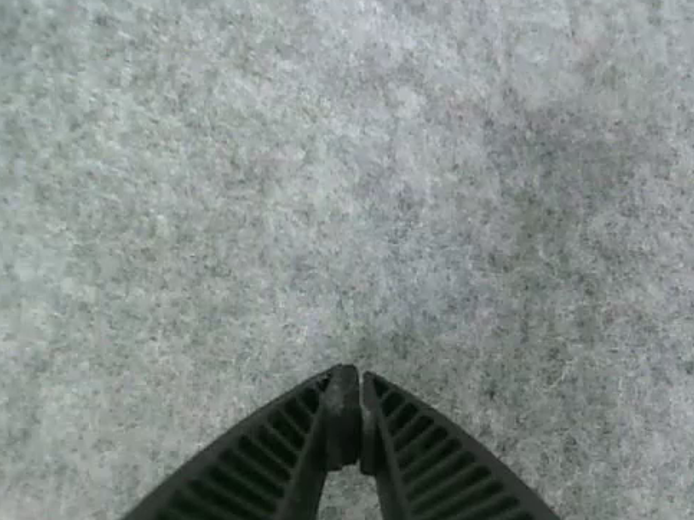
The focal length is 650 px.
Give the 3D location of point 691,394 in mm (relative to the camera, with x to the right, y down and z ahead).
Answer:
(90, 35, 162)

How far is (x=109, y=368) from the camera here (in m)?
0.140

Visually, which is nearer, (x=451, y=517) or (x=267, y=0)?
(x=451, y=517)

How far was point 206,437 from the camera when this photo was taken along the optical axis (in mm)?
140

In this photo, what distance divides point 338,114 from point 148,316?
0.064m

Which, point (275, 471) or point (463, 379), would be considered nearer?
point (275, 471)

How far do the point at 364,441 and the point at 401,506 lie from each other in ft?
0.086

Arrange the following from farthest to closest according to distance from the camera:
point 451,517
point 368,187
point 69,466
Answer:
point 368,187
point 69,466
point 451,517

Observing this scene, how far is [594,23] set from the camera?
176mm

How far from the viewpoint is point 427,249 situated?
0.156 m

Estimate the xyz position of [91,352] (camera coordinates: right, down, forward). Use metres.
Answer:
(-0.053, 0.019, 0.140)

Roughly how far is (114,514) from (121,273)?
0.050 meters

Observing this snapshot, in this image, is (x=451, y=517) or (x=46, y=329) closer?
(x=451, y=517)

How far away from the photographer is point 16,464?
0.439ft

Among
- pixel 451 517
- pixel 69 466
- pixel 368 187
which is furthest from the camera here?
pixel 368 187

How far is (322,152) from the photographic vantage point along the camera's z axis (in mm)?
156

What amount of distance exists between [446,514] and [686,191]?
12.8 cm

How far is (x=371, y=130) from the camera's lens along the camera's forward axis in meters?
0.159

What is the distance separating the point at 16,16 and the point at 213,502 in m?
0.117

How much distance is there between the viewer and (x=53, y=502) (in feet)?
0.438

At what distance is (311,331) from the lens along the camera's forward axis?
5.83 inches

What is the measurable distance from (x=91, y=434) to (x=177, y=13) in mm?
96

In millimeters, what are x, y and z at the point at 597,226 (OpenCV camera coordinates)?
(66, -9, 166)
